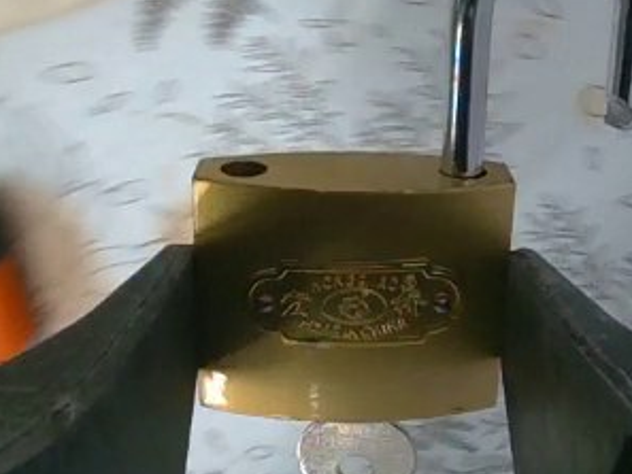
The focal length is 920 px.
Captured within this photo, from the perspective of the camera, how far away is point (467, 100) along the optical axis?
0.133 metres

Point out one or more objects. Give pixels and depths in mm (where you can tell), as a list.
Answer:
- key (356, 458)
- brass padlock (352, 311): 139 mm

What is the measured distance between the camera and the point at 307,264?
13.7cm

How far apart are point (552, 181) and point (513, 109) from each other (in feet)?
0.070

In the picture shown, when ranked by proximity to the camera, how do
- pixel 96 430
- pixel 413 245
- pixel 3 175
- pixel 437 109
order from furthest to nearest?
pixel 3 175
pixel 437 109
pixel 413 245
pixel 96 430

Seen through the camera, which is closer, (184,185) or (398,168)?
(398,168)

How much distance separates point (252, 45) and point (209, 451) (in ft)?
0.381

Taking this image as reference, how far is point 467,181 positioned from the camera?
13.6cm

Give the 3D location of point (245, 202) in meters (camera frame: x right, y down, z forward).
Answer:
(-0.010, -0.005, 0.135)

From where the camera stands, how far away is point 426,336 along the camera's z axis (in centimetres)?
14.1

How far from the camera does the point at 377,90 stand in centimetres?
23.0

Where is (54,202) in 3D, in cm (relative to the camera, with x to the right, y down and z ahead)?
(-7.0, -1.0, 25.1)

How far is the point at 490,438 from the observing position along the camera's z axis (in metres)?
0.256

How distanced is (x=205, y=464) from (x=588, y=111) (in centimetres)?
14.5

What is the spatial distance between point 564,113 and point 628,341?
5.27 inches

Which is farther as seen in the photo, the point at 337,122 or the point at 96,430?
the point at 337,122

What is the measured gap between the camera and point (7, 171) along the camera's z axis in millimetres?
250

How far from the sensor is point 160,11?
0.758ft
